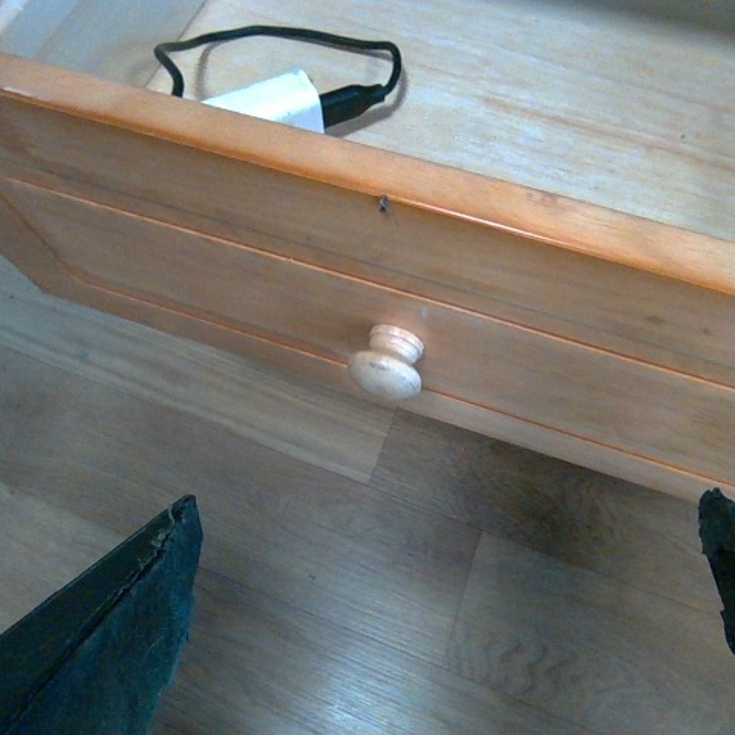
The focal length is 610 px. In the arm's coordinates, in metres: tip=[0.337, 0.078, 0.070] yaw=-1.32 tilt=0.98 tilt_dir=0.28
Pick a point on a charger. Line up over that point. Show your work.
Charger: at (271, 100)
Spot straight below the gripper: (418, 639)
Offset right in the picture ≈ -0.061 m
Offset up in the picture ≈ 0.187 m
Picture right, in the arm's axes = (cos(yaw), sin(yaw)) = (cos(-1.32), sin(-1.32)) = (0.248, -0.969)
Picture up, in the arm's axes = (-sin(yaw), cos(yaw)) = (0.969, 0.248)
Move = offset right × picture right + offset up × picture up = -0.061 × (0.248, -0.969) + 0.187 × (0.969, 0.248) = (0.166, 0.105) m
Target = tip + move = (0.337, 0.078) + (0.166, 0.105) = (0.503, 0.183) m
Distance to move = √(0.166² + 0.105²) = 0.196 m
Lined up already (within 0.02 m)? 0.196 ≥ 0.02, so no
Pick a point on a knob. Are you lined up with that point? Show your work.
Knob: at (388, 363)
Spot straight below the gripper: (418, 639)
Offset right in the picture ≈ -0.012 m
Offset up in the picture ≈ 0.063 m
Picture right, in the arm's axes = (cos(yaw), sin(yaw)) = (cos(-1.32), sin(-1.32)) = (0.248, -0.969)
Picture up, in the arm's axes = (-sin(yaw), cos(yaw)) = (0.969, 0.248)
Move = offset right × picture right + offset up × picture up = -0.012 × (0.248, -0.969) + 0.063 × (0.969, 0.248) = (0.058, 0.027) m
Target = tip + move = (0.337, 0.078) + (0.058, 0.027) = (0.395, 0.105) m
Distance to move = √(0.058² + 0.027²) = 0.064 m
Lined up (within 0.02 m)? 0.064 ≥ 0.02, so no
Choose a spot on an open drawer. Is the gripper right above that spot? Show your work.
Open drawer: at (544, 328)
Spot straight below the gripper: (418, 639)
Offset right in the picture ≈ 0.032 m
Offset up in the picture ≈ 0.062 m
Picture right, in the arm's axes = (cos(yaw), sin(yaw)) = (cos(-1.32), sin(-1.32)) = (0.248, -0.969)
Picture up, in the arm's axes = (-sin(yaw), cos(yaw)) = (0.969, 0.248)
Move = offset right × picture right + offset up × picture up = 0.032 × (0.248, -0.969) + 0.062 × (0.969, 0.248) = (0.068, -0.016) m
Target = tip + move = (0.337, 0.078) + (0.068, -0.016) = (0.405, 0.062) m
Distance to move = √(0.068² + (-0.016)²) = 0.070 m
Lined up (within 0.02 m)? 0.070 ≥ 0.02, so no
